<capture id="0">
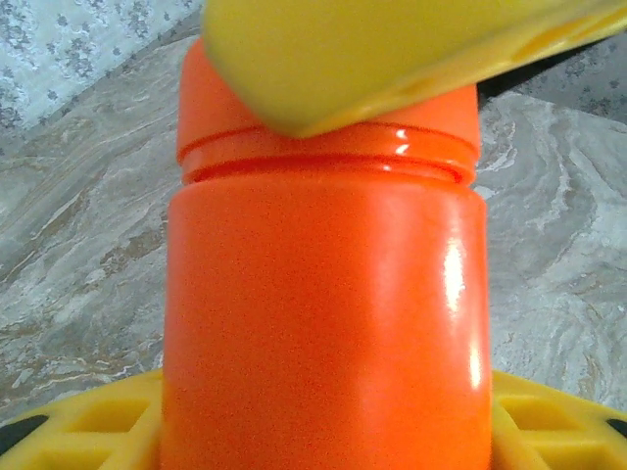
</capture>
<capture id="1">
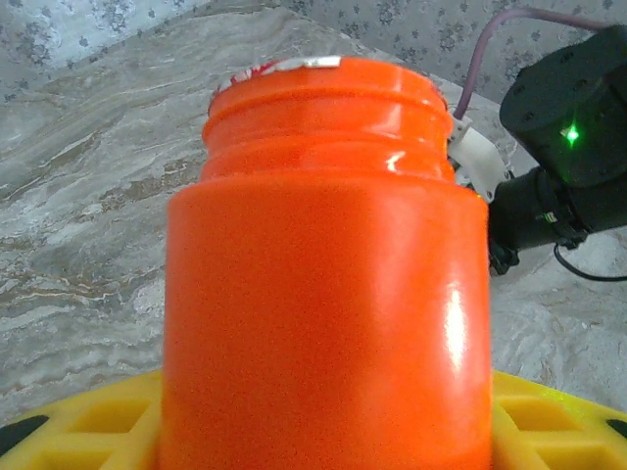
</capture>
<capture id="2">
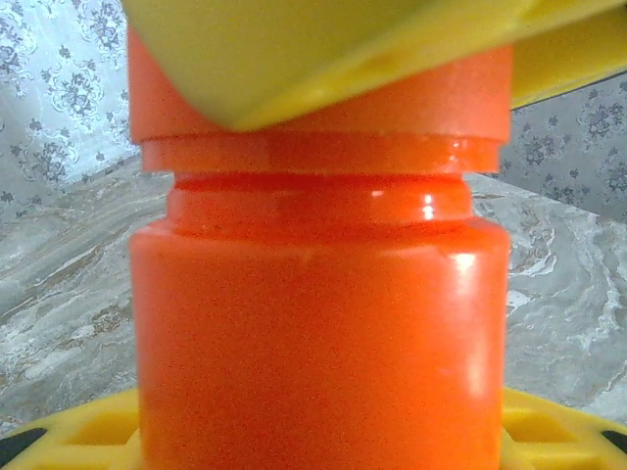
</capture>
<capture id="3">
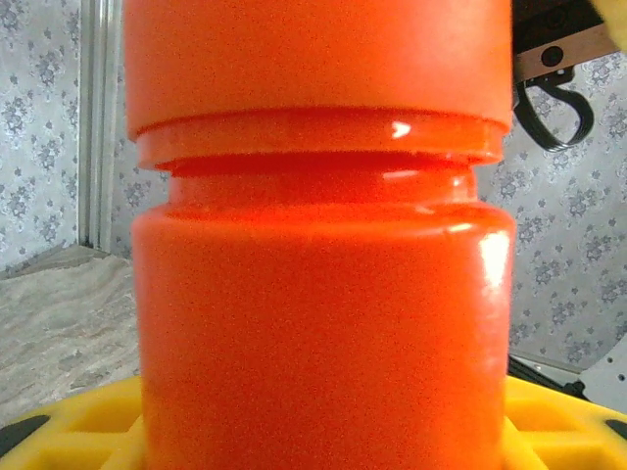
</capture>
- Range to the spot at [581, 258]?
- 63.8 centimetres
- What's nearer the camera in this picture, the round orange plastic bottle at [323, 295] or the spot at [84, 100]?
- the round orange plastic bottle at [323, 295]
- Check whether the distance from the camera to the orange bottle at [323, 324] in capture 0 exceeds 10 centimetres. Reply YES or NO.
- NO
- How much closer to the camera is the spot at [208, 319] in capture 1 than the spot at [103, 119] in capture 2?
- 43.9 centimetres
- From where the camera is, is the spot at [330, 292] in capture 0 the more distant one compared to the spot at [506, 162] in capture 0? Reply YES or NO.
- NO
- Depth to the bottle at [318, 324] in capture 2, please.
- 4.6 centimetres
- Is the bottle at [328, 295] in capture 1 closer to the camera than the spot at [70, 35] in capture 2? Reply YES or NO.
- YES
